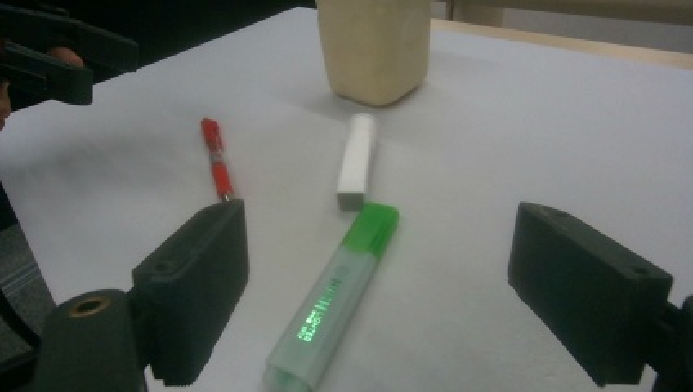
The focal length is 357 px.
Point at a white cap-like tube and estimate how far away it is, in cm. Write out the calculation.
Pixel: (357, 160)
Endpoints: (341, 159), (370, 164)
Size in pixels = √((370 - 341)² + (164 - 159)²) = 29 px
Physical size ≈ 2.1 cm
Depth = focal length · physical size / size in pixels = 357 · 2.1 / 29 = 25.9 cm
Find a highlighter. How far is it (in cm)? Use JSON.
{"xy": [335, 298], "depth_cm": 17.8}
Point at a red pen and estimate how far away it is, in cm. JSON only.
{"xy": [216, 160], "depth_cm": 29.1}
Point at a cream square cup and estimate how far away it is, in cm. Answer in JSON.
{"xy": [376, 50], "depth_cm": 30.2}
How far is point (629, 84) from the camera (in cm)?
33.1
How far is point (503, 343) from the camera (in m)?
0.168
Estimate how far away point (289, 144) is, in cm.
31.3
